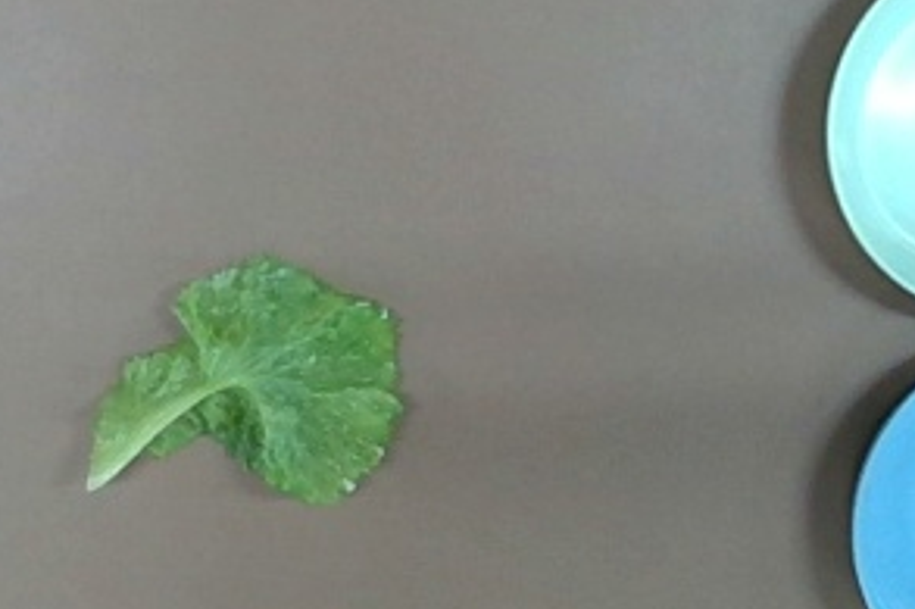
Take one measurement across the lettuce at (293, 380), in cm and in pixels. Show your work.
True size ≈ 14.5 cm
Edge pixels: (119, 369), (396, 388)
Size in the image = √((396 − 119)² + (388 − 369)²) = 278 px
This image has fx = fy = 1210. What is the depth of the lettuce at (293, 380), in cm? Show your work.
Depth = focal length × true size ÷ size in the image = 1210 × 14.5 ÷ 278 = 63.1 cm
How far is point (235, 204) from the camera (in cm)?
63.2
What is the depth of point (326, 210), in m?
0.635
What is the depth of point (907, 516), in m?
0.650
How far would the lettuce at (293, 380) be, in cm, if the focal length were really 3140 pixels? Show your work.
Depth = focal length × true size ÷ size in the image = 3140 × 14.5 ÷ 278 = 163.8 cm
